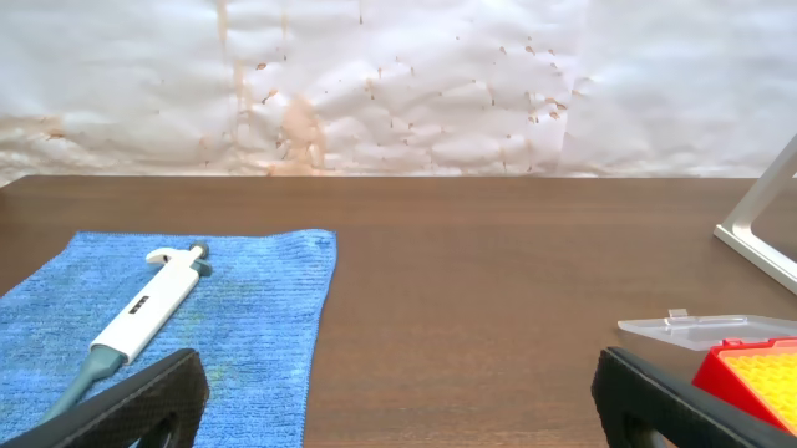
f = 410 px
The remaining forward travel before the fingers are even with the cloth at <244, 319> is 19.7 cm.
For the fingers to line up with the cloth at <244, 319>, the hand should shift 13.9 cm to the left.
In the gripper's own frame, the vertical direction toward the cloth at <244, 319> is down.
